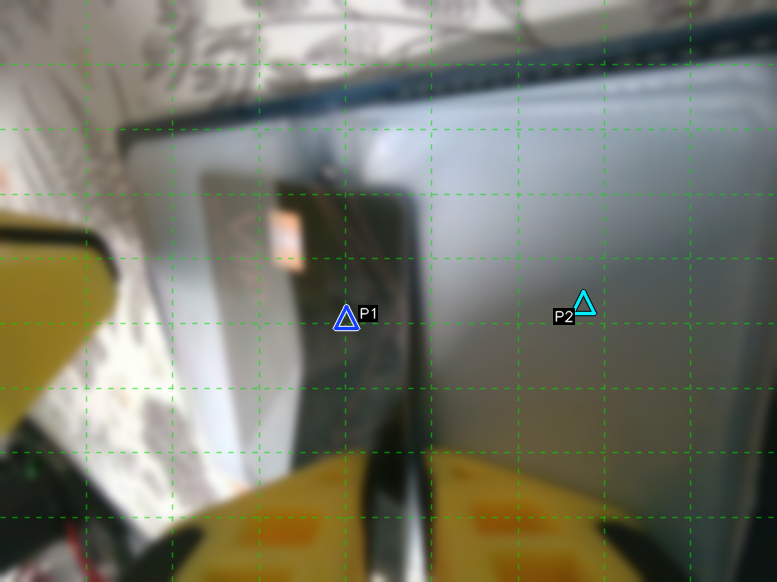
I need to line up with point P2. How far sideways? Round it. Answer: 0.03 m to the right
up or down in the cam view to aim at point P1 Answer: Up
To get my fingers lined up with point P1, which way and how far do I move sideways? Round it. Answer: 0.01 m to the left
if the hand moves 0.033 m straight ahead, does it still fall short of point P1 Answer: No
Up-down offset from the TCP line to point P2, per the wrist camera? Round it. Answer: 0.04 m up
